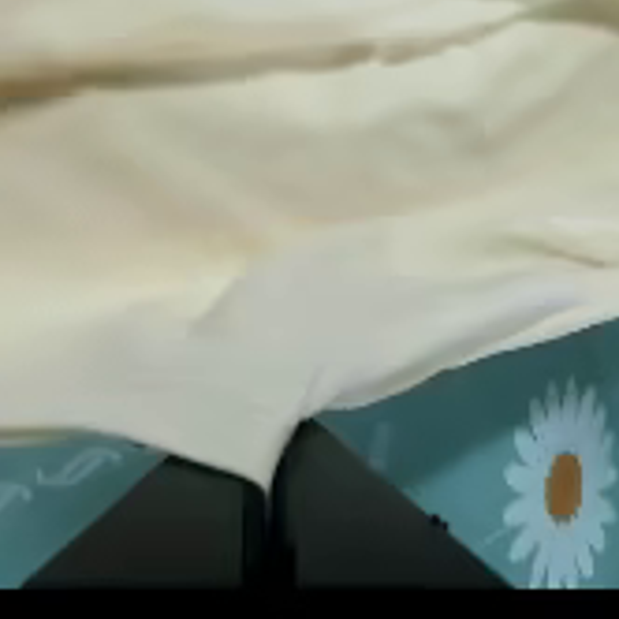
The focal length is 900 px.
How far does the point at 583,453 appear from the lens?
20.49 inches

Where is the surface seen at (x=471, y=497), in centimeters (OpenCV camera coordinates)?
(8.1, 9.4, 45.1)

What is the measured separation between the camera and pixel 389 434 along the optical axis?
16.17 inches

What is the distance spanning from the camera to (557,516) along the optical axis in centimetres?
50.3

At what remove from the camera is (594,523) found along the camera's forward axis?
53.0 centimetres

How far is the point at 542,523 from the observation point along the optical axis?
493 mm

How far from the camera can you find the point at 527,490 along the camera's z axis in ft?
1.58

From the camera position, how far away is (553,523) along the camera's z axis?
501 millimetres

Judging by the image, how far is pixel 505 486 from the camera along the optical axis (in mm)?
469

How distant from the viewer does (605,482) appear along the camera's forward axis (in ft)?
1.77
